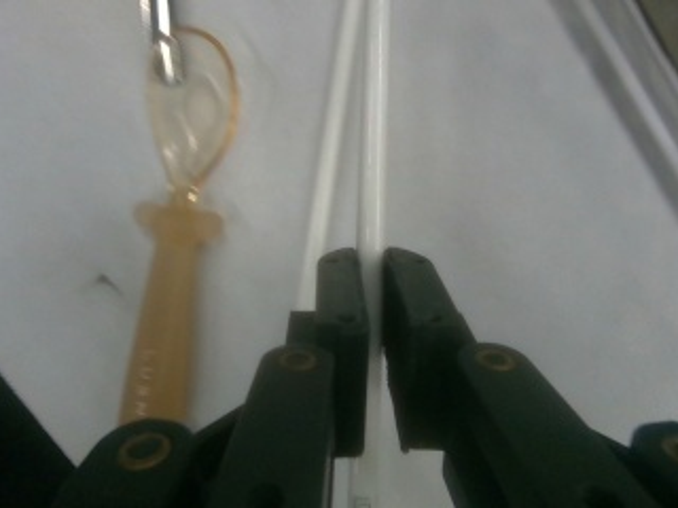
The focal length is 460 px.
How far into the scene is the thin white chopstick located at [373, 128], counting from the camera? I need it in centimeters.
15.0
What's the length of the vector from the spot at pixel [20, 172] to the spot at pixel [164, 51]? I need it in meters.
0.059
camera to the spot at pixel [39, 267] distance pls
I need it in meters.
0.145
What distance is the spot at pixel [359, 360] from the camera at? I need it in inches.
2.9
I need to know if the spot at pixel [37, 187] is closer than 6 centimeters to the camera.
No.
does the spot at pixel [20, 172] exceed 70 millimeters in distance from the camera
Yes.
